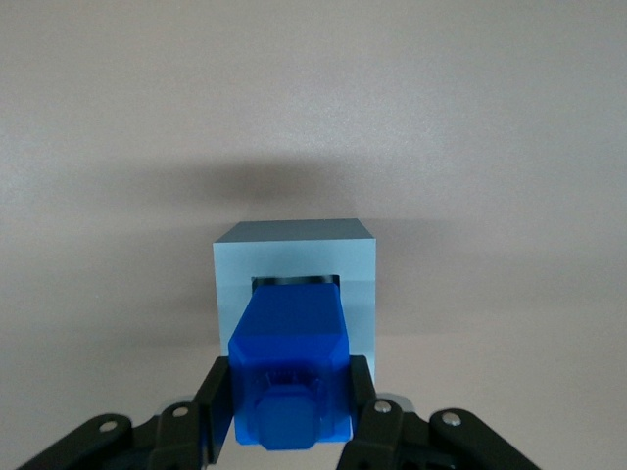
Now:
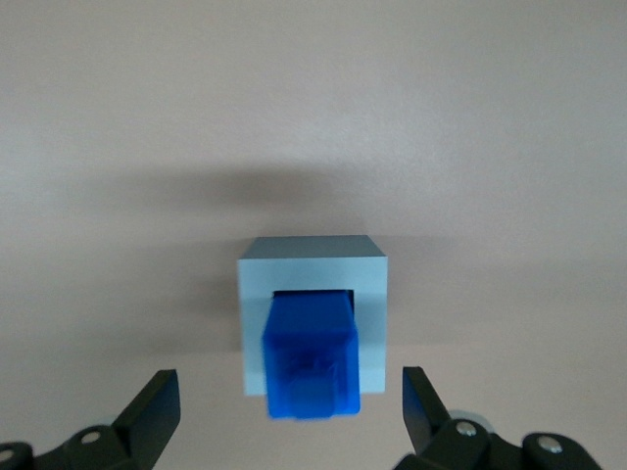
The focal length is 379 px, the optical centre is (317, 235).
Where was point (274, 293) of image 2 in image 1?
[253, 280]
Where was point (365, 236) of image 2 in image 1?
[355, 219]
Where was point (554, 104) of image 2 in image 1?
[558, 75]
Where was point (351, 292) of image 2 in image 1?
[336, 277]
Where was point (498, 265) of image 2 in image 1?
[496, 250]
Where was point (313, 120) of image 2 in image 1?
[297, 95]
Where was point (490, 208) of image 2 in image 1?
[488, 188]
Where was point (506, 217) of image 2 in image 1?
[505, 199]
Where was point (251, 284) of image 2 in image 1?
[228, 270]
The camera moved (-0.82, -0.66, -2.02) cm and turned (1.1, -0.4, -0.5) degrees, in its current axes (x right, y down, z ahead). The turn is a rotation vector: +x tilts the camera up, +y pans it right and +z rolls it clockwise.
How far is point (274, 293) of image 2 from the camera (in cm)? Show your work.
In image 1: (253, 280)
Lens distortion: small
Corrected for the turn = (253, 280) rotated by (-1.1, 0.4, 0.5) degrees = (255, 287)
Shift in x = 255 − 274 = -19 px
Pixels from centre = 255 − 317 = -62 px
Depth = (focal length × move right − pixels from centre × move ahead) / shift = (379 × (-0.82) − (-62) × (-2.02)) / (-19) = (-310.78 − 125.24) / (-19) = -436.02 / (-19) = 22.9 cm
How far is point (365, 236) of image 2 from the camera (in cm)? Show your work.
In image 1: (355, 219)
Lens distortion: small
Corrected for the turn = (355, 219) rotated by (-1.1, 0.4, 0.5) degrees = (358, 227)
Shift in y = 227 − 236 = -9 px, too small to triangulate
Depth ≈ 30.2 cm
